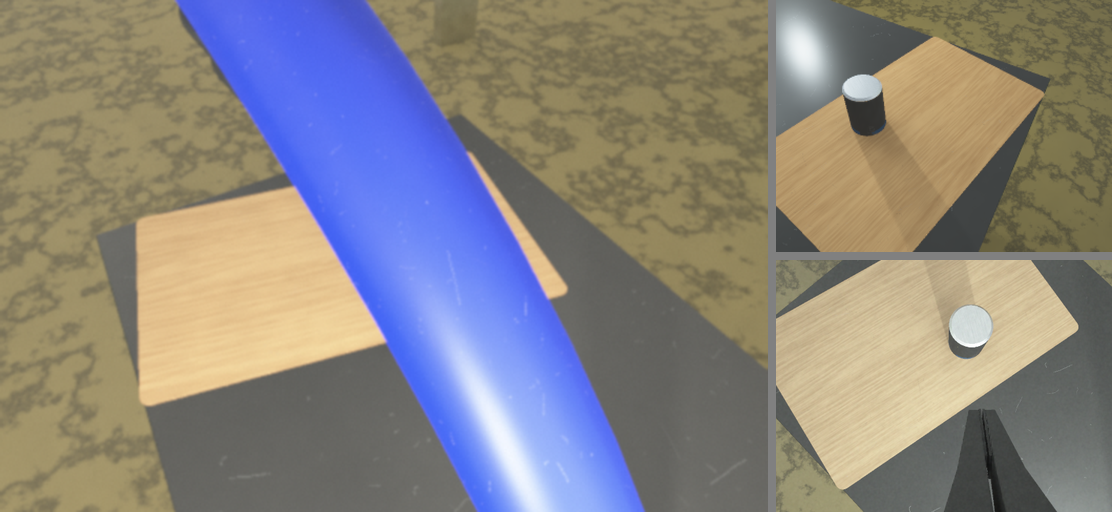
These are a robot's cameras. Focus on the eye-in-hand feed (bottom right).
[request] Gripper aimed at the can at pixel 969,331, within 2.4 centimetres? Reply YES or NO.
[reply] YES.
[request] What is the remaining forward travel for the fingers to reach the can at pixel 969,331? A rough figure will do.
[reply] Estimated 26 centimetres.
